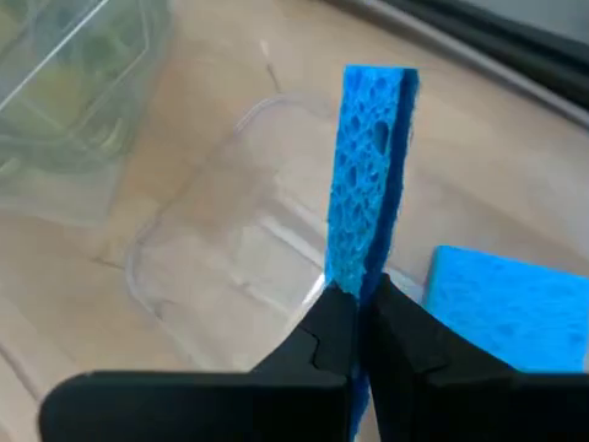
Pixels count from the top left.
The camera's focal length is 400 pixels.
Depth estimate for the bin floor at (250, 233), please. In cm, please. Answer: ~21.2 cm.
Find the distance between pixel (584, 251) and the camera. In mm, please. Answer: ~172 mm.
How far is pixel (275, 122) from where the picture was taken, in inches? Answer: ~9.0 in.
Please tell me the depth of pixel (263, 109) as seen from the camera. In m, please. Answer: ~0.233 m.
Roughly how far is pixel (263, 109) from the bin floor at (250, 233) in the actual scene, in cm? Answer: ~7.5 cm.
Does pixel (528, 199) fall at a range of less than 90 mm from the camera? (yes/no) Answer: No.
